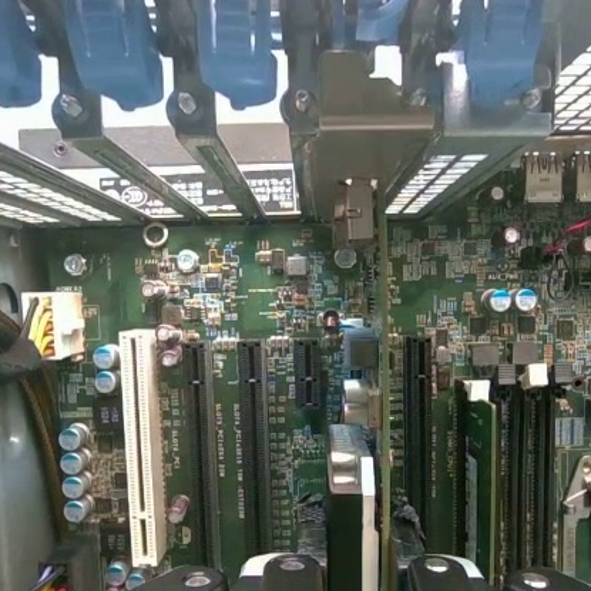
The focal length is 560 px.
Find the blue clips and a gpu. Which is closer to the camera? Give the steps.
Blue clips: pixel (107, 50), depth ≈ 8.4 cm
Gpu: pixel (353, 513), depth ≈ 12.6 cm
Comparison: 8.4 < 12.6
Closer: blue clips
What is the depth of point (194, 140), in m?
0.10
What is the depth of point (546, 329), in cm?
21.2
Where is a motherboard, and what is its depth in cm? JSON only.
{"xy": [255, 284], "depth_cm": 20.9}
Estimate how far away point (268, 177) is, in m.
0.21
